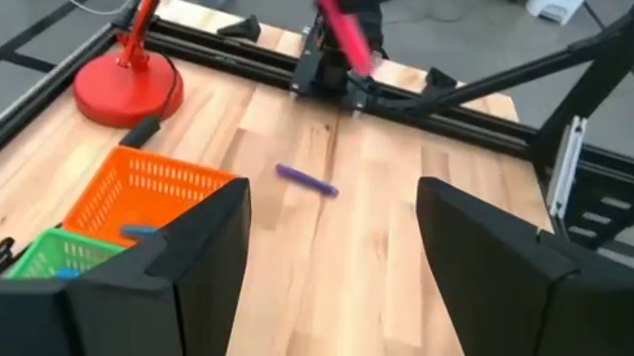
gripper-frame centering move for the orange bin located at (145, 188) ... 7.6 in to the left and 7.1 in down
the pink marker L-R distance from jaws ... 0.5 in to the right
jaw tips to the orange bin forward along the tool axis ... 13.4 in
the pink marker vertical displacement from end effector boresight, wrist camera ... 1.2 in up
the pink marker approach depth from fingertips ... 4.9 in
